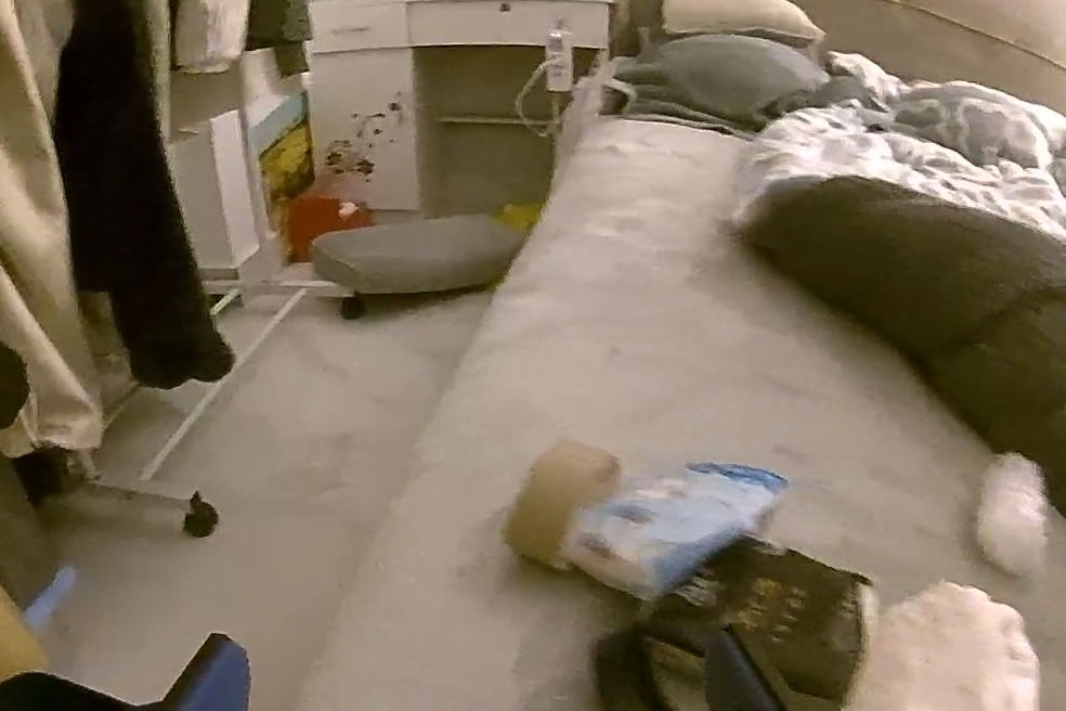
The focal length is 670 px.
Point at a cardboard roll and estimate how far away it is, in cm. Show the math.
Position in the image: (564, 498)
Opposite edges: (532, 562), (590, 445)
Apparent size = √((590 - 532)² + (562 - 445)²) = 131 px
Physical size ≈ 4.6 cm
Depth = focal length · physical size / apparent size = 670 · 4.6 / 131 = 23.5 cm
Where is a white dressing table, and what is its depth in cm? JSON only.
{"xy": [467, 48], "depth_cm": 147.1}
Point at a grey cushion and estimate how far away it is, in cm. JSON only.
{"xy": [418, 254], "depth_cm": 134.8}
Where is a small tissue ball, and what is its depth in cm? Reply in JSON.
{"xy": [1014, 508], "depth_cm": 21.9}
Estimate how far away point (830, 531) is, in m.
0.253
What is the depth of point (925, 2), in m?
1.093
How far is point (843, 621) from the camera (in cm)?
18.6
